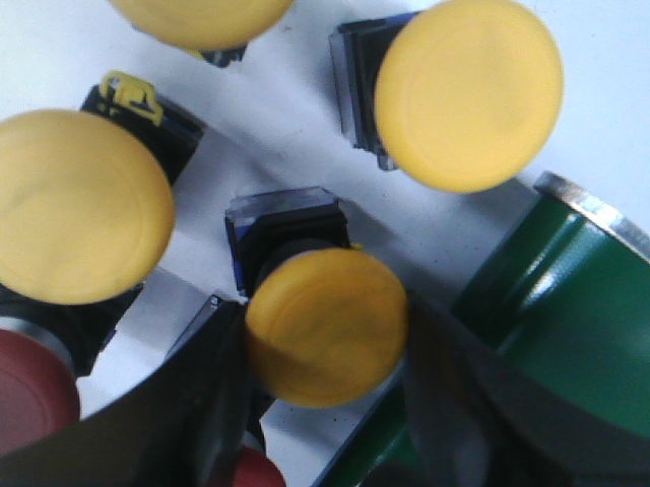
Where along the depth axis is the surface at (502, 244), counting from the camera?
(A) 13.0 cm (B) 5.9 cm
A
Figure out whether the surface at (143, 454) or the surface at (431, 131) is nearer the camera.
(A) the surface at (431, 131) (B) the surface at (143, 454)
B
What's the range from the camera to the surface at (222, 280)?
(A) 10.0 cm (B) 5.5 cm (C) 18.2 cm
C
What's the camera depth reading for the surface at (354, 288)?
(A) 11.1 cm (B) 7.7 cm
A
Which is farther out, the surface at (132, 355) or the surface at (553, 444)?
(A) the surface at (132, 355) (B) the surface at (553, 444)
A
